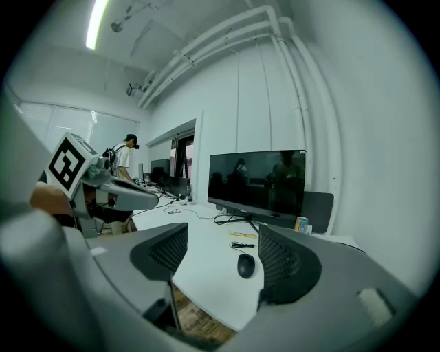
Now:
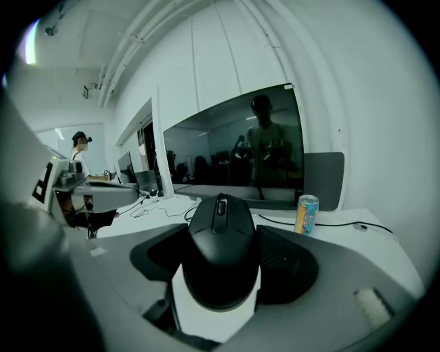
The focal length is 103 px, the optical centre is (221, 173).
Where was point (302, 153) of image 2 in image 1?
[303, 190]
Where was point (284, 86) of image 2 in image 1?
[300, 151]
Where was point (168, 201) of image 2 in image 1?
[196, 206]
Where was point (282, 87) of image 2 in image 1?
[299, 151]
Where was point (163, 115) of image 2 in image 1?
[205, 137]
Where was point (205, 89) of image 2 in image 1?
[244, 128]
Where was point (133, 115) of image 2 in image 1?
[173, 127]
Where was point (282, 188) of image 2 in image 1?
[288, 210]
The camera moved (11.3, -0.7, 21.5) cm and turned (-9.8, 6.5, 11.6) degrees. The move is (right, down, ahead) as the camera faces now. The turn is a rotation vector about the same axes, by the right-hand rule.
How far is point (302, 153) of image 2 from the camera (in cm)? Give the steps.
Match in image 1: (303, 190)
Lens distortion: too large to triangulate
Depth by eye ≈ 23.7 cm
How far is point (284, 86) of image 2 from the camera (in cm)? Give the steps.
Match in image 1: (300, 151)
Lens distortion: too large to triangulate
Depth by eye ≈ 21.0 cm
